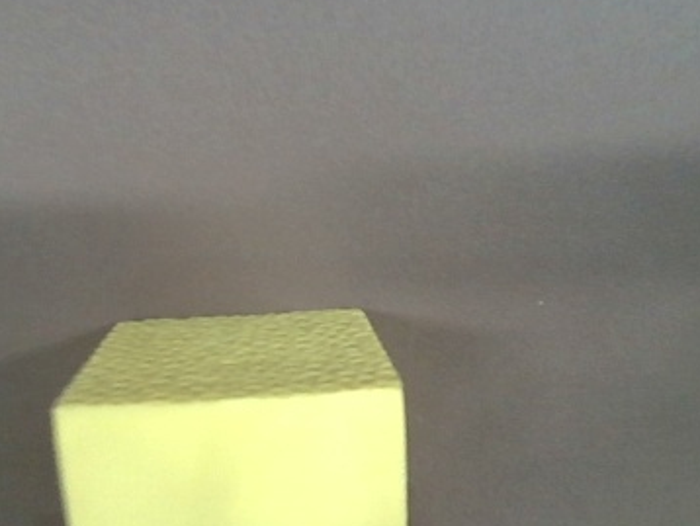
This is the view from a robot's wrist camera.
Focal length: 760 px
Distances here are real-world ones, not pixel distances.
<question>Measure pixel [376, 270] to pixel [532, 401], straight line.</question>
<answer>5.5 centimetres</answer>
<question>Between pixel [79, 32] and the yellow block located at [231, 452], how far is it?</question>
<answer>9.6 centimetres</answer>
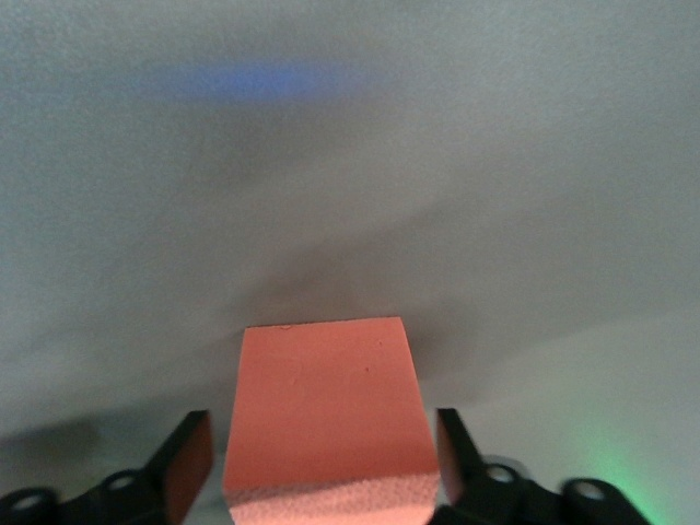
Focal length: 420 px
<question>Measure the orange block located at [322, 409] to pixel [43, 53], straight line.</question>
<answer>11.9 centimetres</answer>
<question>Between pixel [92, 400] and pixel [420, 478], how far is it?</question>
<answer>14.4 centimetres</answer>
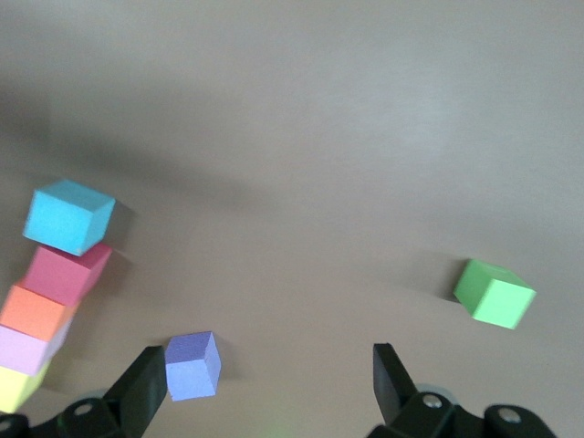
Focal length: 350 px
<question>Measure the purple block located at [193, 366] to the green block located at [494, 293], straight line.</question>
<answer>39.6 centimetres</answer>
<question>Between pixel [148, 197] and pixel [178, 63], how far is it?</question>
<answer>16.4 centimetres</answer>
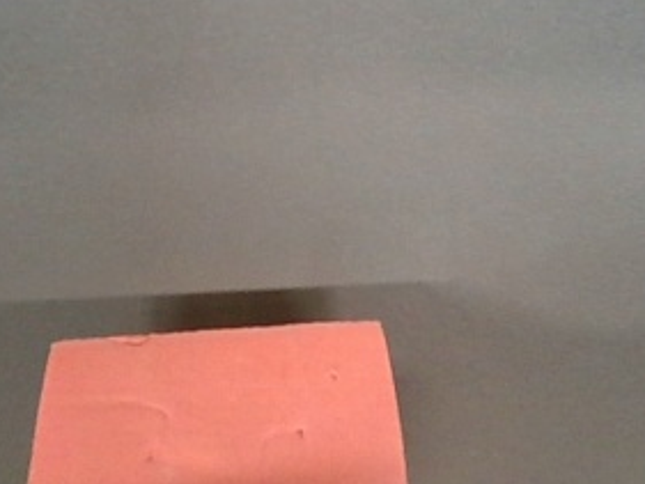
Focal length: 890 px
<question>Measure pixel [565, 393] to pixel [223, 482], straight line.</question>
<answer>9.4 centimetres</answer>
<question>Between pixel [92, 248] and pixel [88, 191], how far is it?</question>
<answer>1.3 centimetres</answer>
